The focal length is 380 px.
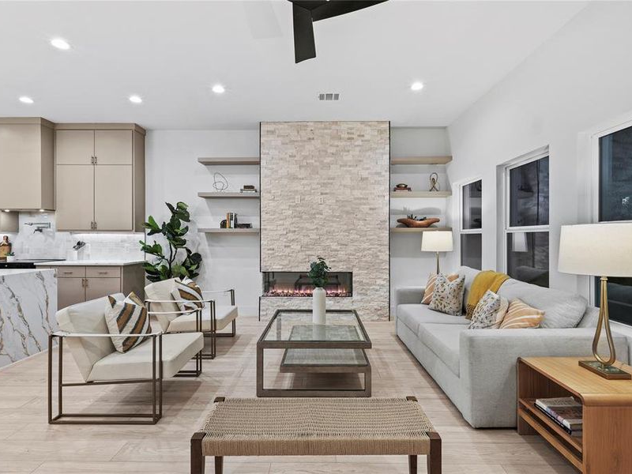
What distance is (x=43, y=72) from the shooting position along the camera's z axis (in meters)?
3.93

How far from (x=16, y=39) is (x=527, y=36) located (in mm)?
4337

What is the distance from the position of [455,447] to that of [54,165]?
6.33m

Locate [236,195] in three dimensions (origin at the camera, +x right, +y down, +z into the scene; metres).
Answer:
(-1.19, -0.62, 5.69)

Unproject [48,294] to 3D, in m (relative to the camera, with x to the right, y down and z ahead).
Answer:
(-2.85, 0.61, 4.06)

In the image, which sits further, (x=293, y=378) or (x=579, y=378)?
(x=293, y=378)

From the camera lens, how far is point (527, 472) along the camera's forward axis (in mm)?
1944

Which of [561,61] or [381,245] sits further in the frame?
[381,245]

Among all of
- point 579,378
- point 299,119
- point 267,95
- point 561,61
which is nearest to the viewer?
point 579,378

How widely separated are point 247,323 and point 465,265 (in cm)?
322

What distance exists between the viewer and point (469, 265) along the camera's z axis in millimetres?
5244

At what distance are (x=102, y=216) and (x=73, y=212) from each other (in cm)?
44

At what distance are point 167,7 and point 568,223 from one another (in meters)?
3.49

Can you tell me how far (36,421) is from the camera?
255 centimetres

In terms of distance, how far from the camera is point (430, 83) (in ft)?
13.7

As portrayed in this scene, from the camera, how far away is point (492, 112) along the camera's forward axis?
4.29 metres

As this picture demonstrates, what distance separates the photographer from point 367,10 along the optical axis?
2.78m

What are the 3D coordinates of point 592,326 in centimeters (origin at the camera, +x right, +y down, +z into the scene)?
(180, 59, 244)

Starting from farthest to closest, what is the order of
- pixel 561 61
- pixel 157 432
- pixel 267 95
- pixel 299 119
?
pixel 299 119 → pixel 267 95 → pixel 561 61 → pixel 157 432

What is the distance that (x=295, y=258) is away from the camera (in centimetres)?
561

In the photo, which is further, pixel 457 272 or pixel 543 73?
pixel 457 272

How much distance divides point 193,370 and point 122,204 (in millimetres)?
3352

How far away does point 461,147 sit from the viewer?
5292 millimetres
